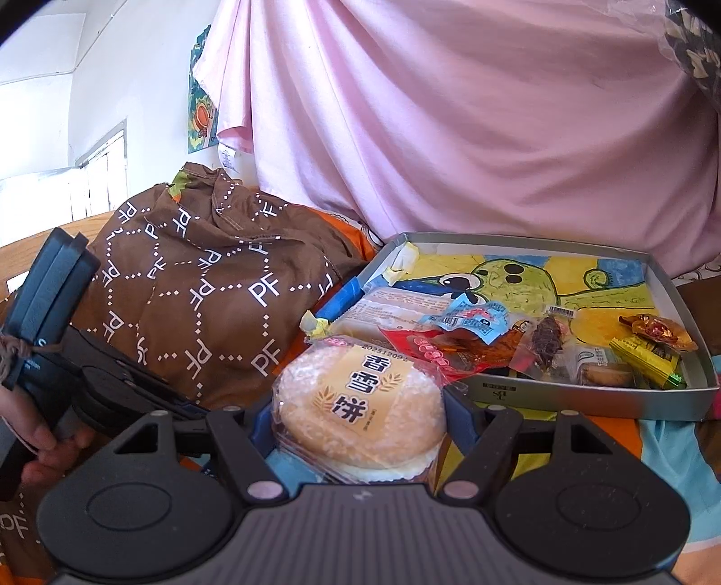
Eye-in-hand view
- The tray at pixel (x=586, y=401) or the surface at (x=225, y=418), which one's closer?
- The surface at (x=225, y=418).
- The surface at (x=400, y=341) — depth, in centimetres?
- 23.5 centimetres.
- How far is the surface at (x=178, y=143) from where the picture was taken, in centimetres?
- 75.7 centimetres.
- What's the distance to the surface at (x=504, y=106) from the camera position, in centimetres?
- 36.0 centimetres.
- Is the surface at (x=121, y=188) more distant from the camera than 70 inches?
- No.
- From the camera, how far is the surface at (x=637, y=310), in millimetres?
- 271 millimetres.
